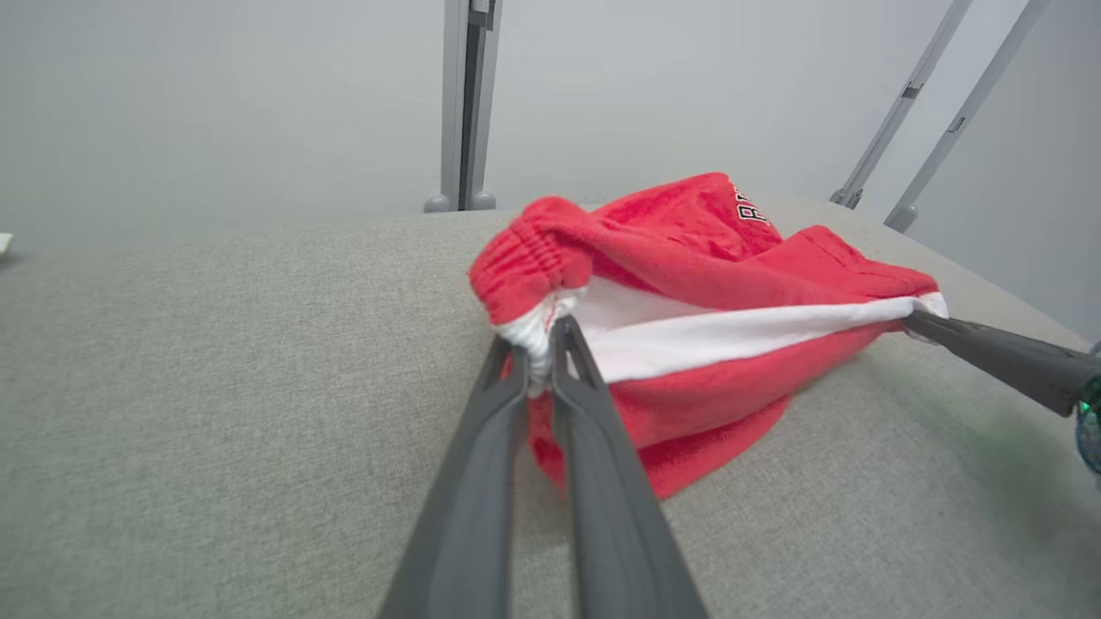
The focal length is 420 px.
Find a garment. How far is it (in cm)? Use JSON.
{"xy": [724, 310], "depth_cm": 15.7}
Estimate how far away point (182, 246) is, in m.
0.278
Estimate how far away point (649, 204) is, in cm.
27.4
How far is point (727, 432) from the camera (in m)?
0.200
